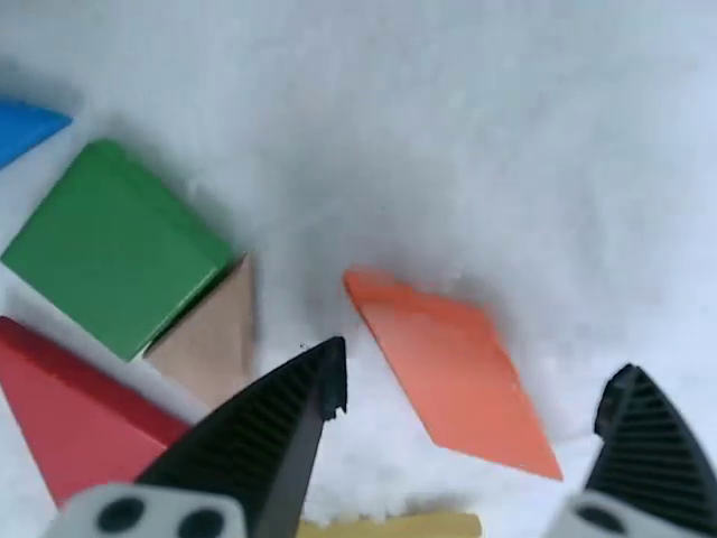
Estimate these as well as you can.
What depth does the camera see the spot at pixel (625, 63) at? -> It's roughly 105 millimeters from the lens.
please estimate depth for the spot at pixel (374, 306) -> Roughly 121 millimeters from the viewpoint.
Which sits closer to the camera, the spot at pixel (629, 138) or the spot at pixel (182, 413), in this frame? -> The spot at pixel (629, 138) is the nearer one.
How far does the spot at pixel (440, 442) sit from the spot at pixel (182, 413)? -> Close to 72 millimeters.
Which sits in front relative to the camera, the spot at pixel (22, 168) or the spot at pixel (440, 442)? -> The spot at pixel (22, 168) is the nearer one.
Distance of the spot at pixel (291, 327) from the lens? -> It's 132 millimeters away.
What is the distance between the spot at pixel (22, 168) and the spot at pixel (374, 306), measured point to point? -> Estimated: 85 millimeters.
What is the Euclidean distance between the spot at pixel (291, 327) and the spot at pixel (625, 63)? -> approx 96 millimeters
